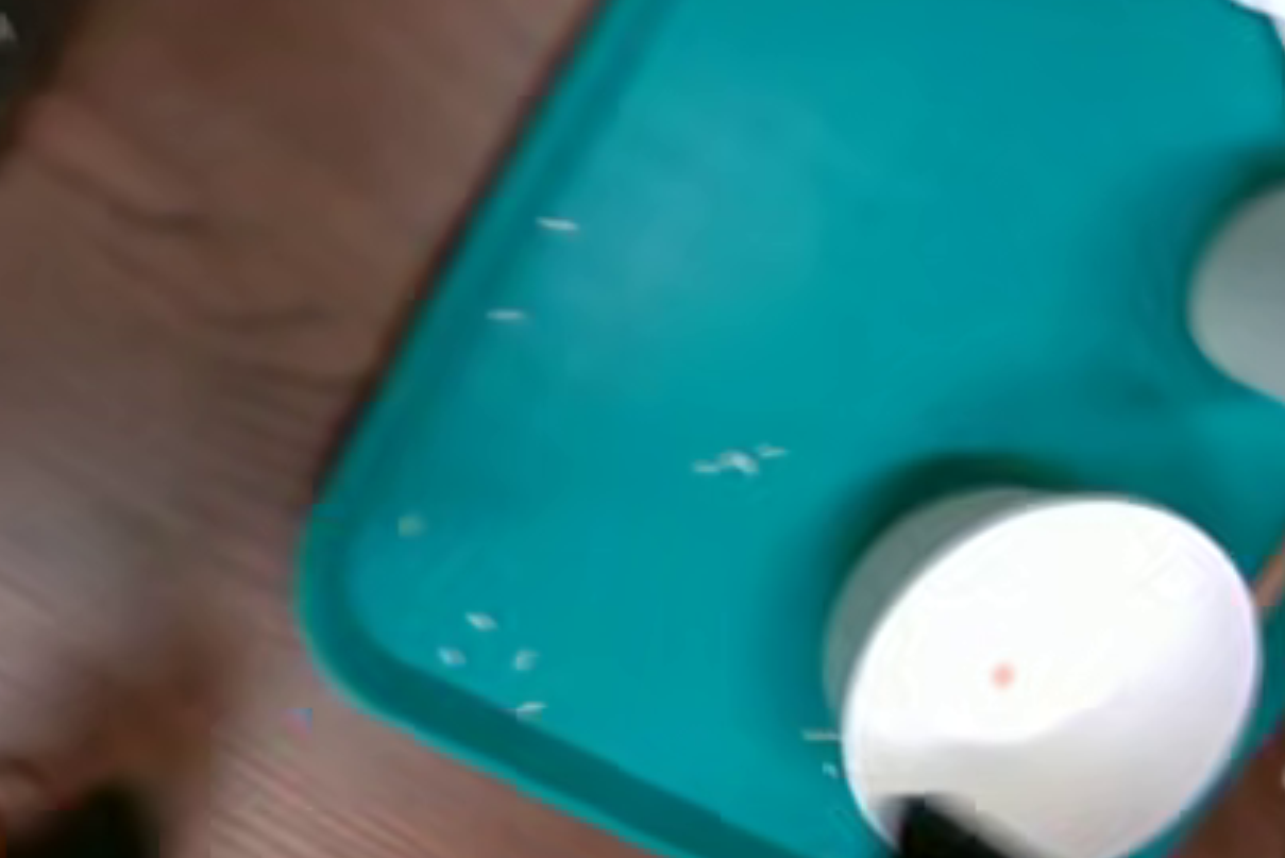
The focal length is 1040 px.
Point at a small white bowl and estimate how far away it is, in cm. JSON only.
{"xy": [1044, 626], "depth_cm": 32.5}
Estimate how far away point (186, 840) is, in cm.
32.3
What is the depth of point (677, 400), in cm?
29.3
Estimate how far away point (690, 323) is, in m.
0.287
